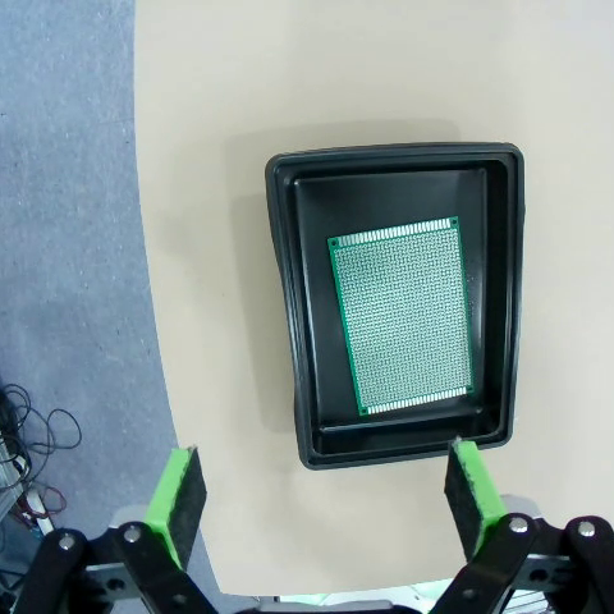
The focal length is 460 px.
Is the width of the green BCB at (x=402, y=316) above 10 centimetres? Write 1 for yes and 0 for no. 0
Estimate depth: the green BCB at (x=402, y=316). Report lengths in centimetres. The depth is 28.3 centimetres.
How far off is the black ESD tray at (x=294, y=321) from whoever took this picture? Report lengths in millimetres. 250 millimetres, roughly.
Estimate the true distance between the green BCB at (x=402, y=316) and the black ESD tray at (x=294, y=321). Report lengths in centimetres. Somewhere around 7.2 centimetres.
